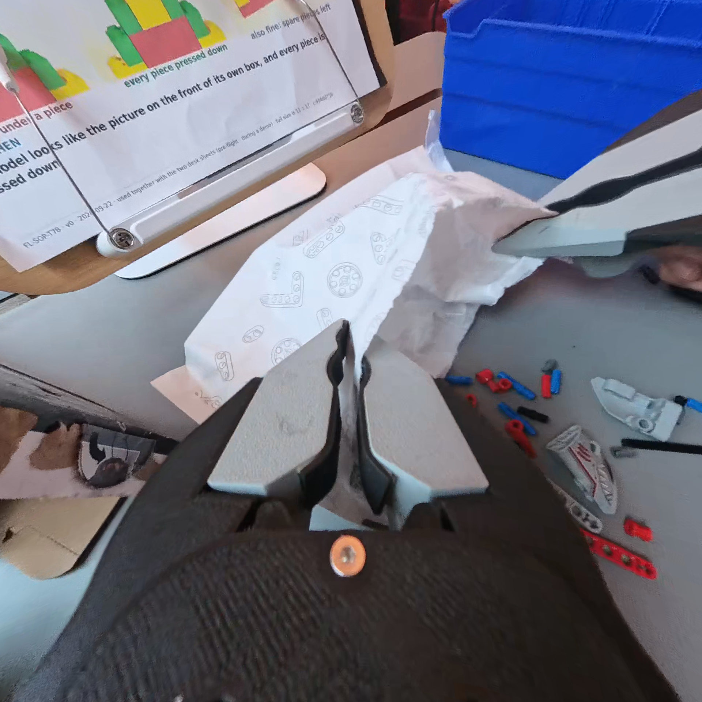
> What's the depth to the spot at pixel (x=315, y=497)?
74 mm
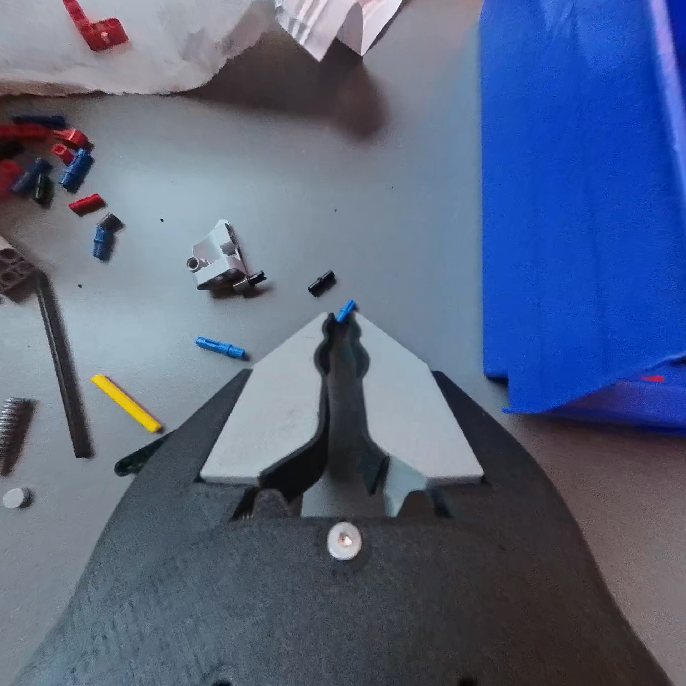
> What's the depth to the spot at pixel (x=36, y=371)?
137 mm
